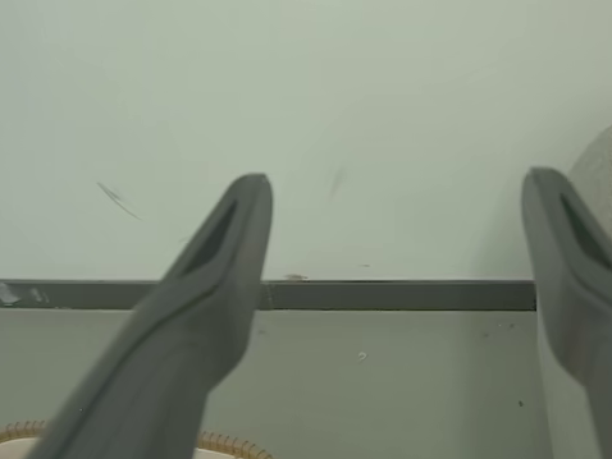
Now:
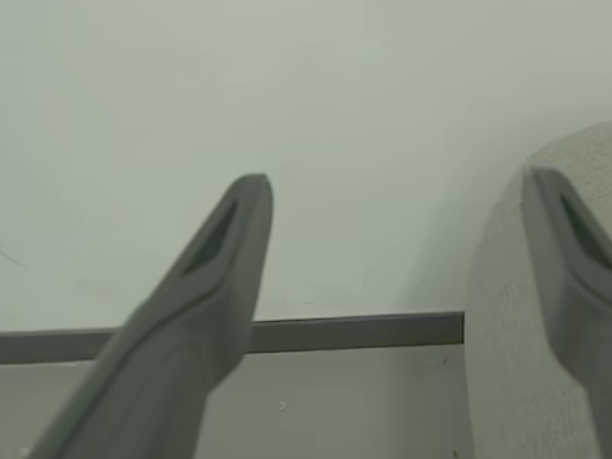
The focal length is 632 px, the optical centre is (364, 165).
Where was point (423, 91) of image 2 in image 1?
[506, 74]
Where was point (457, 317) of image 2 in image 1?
[528, 286]
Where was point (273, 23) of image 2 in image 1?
[377, 11]
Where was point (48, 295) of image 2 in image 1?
[159, 249]
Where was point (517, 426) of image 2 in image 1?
hidden
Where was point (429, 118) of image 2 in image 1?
[511, 98]
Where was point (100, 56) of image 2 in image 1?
[225, 37]
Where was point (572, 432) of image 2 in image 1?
out of view
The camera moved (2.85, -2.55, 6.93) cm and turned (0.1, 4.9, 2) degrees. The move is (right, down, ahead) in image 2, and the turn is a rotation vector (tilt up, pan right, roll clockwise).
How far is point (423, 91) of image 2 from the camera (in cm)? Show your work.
Same point in image 1: (506, 74)
Lens distortion: small
Corrected for the turn = (506, 74) rotated by (-0.1, -4.9, -2) degrees = (447, 73)
Parallax in x = 447 − 423 = 24 px
Pixels from centre = 447 − 364 = 83 px
Depth = (focal length × move right − pixels from centre × move ahead) ÷ parallax = (632 × 2.85 − 83 × 6.93) ÷ 24 = (1801.2 − 575.19) ÷ 24 = 1226.01 ÷ 24 = 51.1 cm
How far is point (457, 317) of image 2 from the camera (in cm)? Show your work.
Same point in image 1: (528, 286)
Lens distortion: small
Corrected for the turn = (528, 286) rotated by (-0.1, -4.9, -2) degrees = (476, 280)
Parallax in y = 280 − 317 = -37 px
Pixels from centre = 280 − 165 = 115 px
Depth = (focal length × move down − pixels from centre × move ahead) ÷ parallax = (632 × (-2.55) − 115 × 6.93) ÷ (-37) = (-1611.6 − 796.95) ÷ (-37) = -2408.55 ÷ (-37) = 65.1 cm
